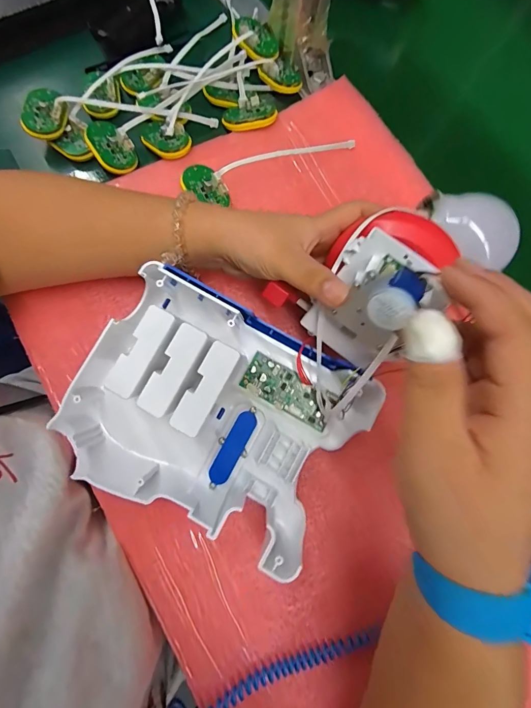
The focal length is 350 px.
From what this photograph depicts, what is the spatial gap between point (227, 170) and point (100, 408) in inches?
8.76

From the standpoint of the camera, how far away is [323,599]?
266 mm

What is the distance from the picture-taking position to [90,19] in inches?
13.46

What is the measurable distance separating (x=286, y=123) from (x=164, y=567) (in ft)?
1.296

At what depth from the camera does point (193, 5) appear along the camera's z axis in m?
0.360

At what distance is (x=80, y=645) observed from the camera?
0.675ft

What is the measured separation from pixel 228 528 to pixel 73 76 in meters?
0.498

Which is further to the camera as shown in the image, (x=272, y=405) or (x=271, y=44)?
(x=271, y=44)

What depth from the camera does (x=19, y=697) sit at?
0.590ft

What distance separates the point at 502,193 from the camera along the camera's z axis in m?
0.864

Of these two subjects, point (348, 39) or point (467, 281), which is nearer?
point (467, 281)

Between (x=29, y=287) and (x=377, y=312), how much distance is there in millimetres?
267

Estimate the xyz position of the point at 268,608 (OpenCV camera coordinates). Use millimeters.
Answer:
(2, 168, 264)

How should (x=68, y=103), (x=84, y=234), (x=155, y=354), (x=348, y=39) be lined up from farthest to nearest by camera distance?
(x=348, y=39), (x=68, y=103), (x=84, y=234), (x=155, y=354)

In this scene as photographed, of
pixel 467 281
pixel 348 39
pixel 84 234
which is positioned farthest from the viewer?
pixel 348 39

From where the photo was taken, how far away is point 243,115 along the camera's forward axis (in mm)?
328

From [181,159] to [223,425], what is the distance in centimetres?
25.0

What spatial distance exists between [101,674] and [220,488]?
107 millimetres

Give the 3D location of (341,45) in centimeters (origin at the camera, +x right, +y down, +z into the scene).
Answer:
(10.7, -44.0, 45.1)

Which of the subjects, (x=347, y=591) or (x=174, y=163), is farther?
(x=174, y=163)

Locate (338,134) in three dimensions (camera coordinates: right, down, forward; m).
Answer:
(0.073, -0.223, 0.330)

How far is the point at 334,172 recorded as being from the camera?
347 millimetres

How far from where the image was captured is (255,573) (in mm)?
266
